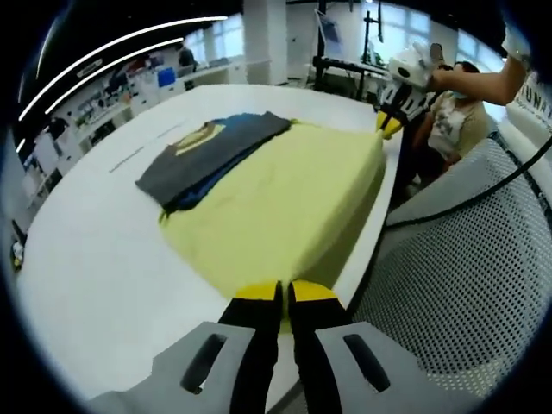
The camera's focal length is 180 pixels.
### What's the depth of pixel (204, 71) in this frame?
208.6 centimeters

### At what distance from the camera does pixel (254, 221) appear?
20.7 centimeters

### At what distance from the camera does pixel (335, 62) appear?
55.7 centimeters

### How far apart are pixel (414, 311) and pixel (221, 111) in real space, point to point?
61.2 centimeters

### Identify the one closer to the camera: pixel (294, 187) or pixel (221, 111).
Pixel (294, 187)

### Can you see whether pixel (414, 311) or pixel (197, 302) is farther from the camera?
Pixel (197, 302)

